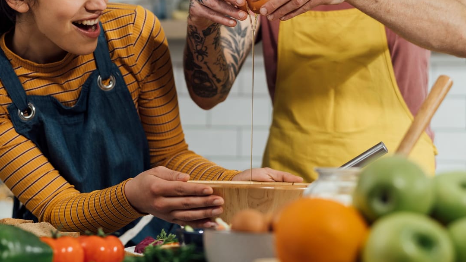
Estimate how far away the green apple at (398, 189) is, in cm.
79.4
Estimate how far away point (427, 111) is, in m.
1.048
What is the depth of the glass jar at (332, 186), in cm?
95.7
